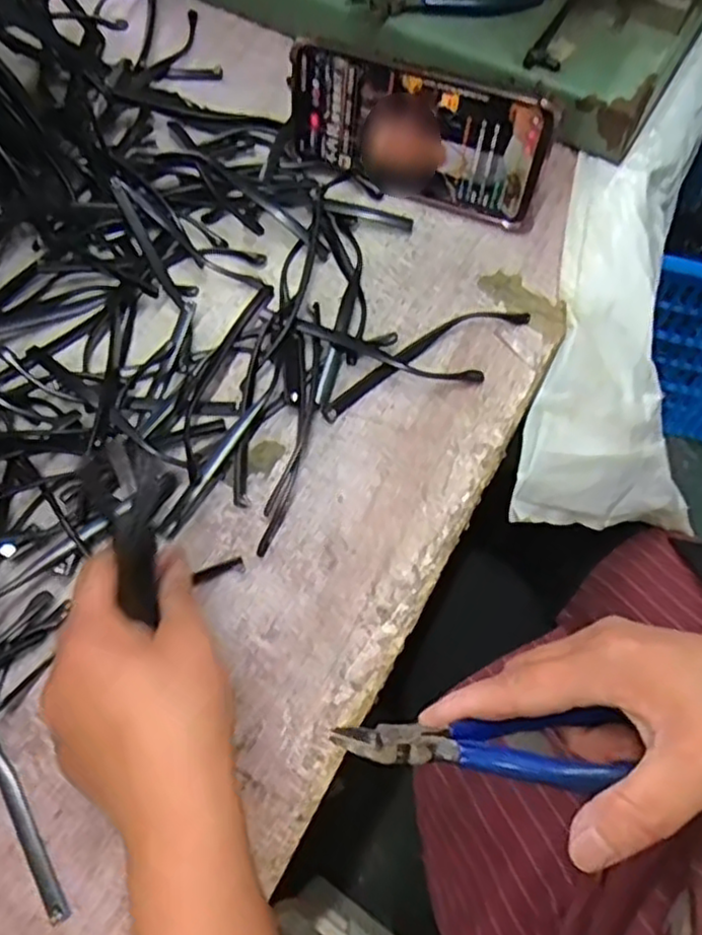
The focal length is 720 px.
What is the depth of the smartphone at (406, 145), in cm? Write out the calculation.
Edge pixels: (289, 87), (547, 156)
Physical span across the view ≈ 16.4 cm
Span in pixels = √((547 − 289)² + (156 − 87)²) = 267 px
Distance = focal length × physical span ÷ span in pixels = 720 × 16.4 ÷ 267 = 44.2 cm
